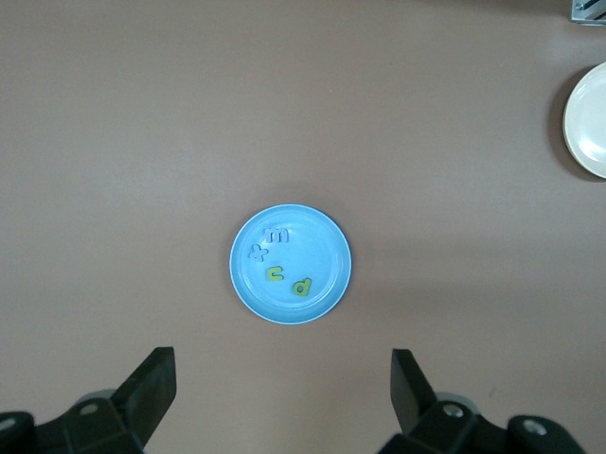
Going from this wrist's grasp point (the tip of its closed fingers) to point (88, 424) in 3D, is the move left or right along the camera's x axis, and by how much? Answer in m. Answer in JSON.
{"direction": "left", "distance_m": 0.048}

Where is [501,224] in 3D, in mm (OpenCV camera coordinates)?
(340, -11, 635)

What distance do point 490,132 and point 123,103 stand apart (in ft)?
2.037

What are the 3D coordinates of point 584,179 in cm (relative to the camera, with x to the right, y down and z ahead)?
(48.6, -9.0, 63.3)

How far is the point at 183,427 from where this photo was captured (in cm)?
64.4

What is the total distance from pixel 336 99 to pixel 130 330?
1.734 feet

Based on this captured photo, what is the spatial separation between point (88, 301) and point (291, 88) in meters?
0.499

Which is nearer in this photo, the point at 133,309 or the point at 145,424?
the point at 145,424

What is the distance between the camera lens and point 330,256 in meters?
0.623

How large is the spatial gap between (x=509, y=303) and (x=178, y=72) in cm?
69.3

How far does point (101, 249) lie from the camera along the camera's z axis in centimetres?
61.8

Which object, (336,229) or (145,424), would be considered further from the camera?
(336,229)

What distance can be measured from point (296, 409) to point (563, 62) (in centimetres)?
75.6

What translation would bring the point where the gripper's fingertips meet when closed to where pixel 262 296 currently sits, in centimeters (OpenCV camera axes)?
(-6.3, 4.9, 46.0)

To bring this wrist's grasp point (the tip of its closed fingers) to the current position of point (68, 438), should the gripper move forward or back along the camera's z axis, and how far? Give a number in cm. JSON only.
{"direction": "back", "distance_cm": 7.0}

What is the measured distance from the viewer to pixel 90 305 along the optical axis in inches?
24.55

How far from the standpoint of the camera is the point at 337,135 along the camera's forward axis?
0.617 metres

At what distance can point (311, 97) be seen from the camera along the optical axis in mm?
612

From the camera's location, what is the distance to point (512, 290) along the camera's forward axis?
64.2 cm

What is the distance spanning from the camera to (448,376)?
648 mm

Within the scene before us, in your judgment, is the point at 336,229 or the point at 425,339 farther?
the point at 425,339

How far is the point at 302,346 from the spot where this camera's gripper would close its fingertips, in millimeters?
494

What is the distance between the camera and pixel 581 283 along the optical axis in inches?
25.41

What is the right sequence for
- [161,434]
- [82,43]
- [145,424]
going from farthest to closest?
[161,434], [82,43], [145,424]

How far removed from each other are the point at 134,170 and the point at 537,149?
68.7cm

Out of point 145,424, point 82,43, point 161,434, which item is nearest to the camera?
point 145,424

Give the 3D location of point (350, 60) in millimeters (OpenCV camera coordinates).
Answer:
(75, -286, 610)
